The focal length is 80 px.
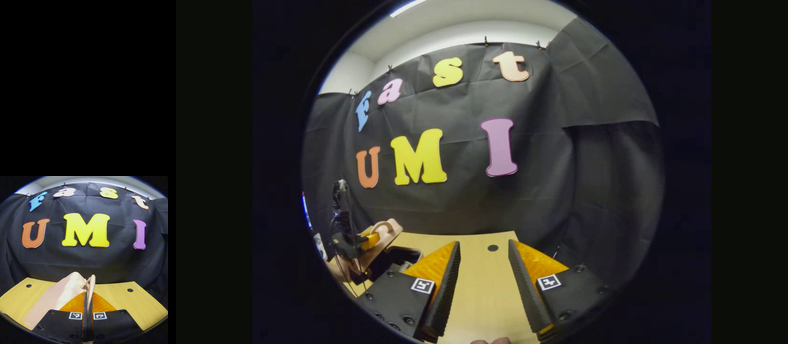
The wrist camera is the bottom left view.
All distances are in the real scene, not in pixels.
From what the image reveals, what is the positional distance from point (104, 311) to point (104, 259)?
454 mm

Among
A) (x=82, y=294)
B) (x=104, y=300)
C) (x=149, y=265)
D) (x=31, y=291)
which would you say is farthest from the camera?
(x=149, y=265)

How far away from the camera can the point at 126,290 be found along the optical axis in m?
0.424

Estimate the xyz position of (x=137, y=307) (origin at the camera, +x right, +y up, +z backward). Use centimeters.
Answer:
(28.6, -29.8, -24.6)

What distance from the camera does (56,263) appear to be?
515 millimetres

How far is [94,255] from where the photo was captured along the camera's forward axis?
49.4 centimetres

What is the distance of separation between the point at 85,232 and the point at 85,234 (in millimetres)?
23

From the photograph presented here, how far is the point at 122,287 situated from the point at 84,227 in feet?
1.852

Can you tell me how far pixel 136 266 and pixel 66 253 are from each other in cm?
56.9

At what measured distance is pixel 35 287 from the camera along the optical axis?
1.430 ft

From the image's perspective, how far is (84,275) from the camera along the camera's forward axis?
53.4 centimetres

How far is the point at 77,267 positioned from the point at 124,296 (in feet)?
1.274

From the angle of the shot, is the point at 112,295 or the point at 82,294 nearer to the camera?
the point at 82,294

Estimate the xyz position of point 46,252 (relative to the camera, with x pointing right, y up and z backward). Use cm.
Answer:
(-27.8, 6.6, -49.9)

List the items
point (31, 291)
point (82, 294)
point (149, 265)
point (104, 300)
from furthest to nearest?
1. point (149, 265)
2. point (31, 291)
3. point (82, 294)
4. point (104, 300)

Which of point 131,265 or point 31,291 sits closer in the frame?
point 31,291

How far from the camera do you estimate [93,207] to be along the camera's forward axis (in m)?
0.422

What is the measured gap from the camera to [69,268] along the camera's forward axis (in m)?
0.522

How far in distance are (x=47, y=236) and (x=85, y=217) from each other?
1.017 feet

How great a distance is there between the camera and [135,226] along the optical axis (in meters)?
0.430

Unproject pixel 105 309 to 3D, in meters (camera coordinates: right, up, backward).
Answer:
(0.026, -0.071, -0.072)

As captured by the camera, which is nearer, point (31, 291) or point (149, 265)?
point (31, 291)

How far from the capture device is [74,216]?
0.438 meters
